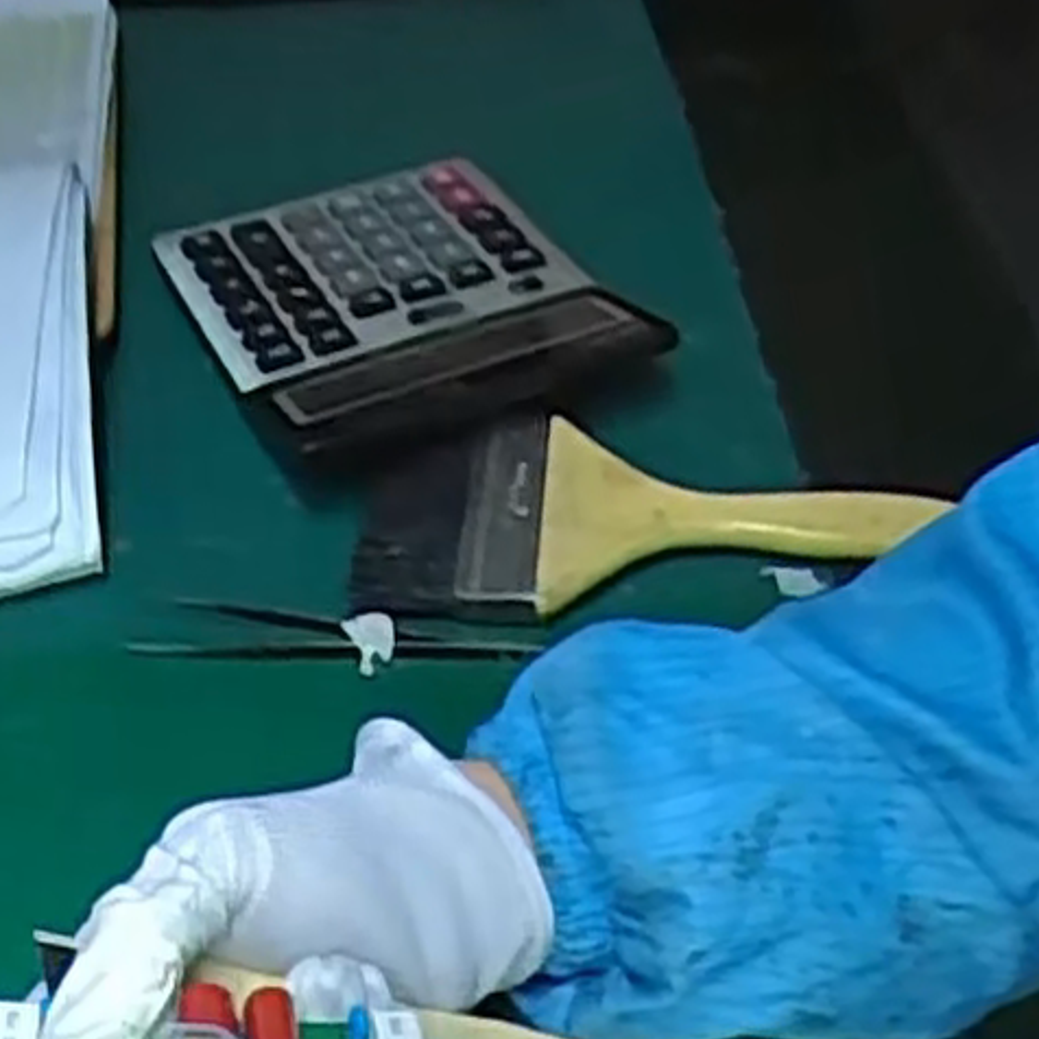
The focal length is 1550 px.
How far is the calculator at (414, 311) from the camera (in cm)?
59.5
